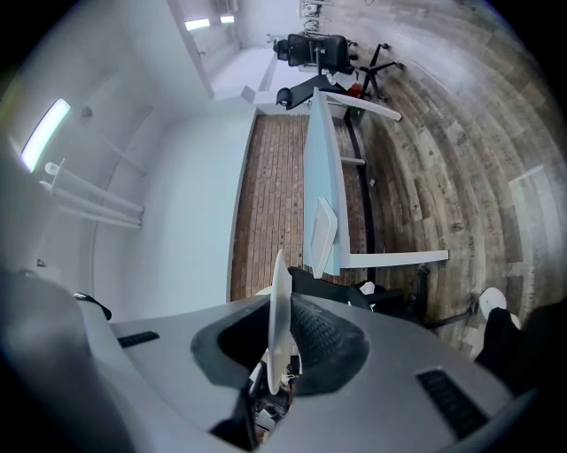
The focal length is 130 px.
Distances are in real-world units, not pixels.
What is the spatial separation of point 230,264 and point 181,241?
0.590 metres

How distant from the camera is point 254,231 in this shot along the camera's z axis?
1.323 meters

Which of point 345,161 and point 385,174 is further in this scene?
point 345,161

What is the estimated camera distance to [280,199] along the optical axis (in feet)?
4.545

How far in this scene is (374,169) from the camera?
48.85 inches

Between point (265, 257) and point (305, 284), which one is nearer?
point (305, 284)

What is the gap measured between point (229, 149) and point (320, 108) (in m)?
1.188

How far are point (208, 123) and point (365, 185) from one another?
91.74 inches

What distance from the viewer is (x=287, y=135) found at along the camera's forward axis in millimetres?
1577

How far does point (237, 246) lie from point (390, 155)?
1725 millimetres

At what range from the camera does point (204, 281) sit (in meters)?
1.094

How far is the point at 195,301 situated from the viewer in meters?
1.052

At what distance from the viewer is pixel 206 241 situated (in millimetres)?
1173

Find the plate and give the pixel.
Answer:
[278, 304]

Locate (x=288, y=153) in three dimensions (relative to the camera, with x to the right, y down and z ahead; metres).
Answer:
(0.066, -0.924, 1.510)

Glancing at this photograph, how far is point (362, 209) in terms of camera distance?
52.41 inches

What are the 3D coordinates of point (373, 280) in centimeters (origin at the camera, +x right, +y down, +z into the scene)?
(93.1, 52.8, 117.8)

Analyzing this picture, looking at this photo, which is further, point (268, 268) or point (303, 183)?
point (303, 183)
